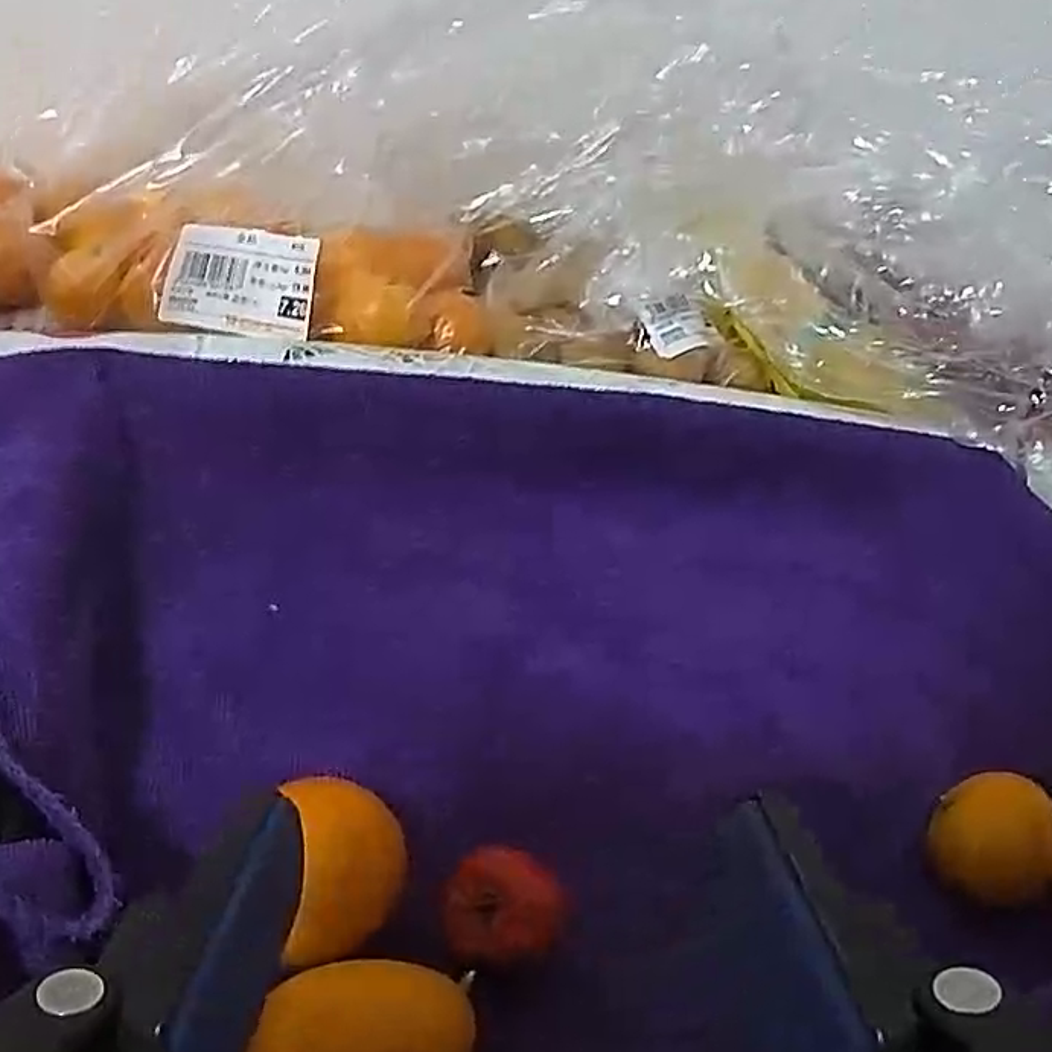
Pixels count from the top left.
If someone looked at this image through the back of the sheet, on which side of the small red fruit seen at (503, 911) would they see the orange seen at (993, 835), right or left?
Left.
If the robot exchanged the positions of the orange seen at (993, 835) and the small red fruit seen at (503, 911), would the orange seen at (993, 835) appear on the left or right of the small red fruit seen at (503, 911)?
Left.
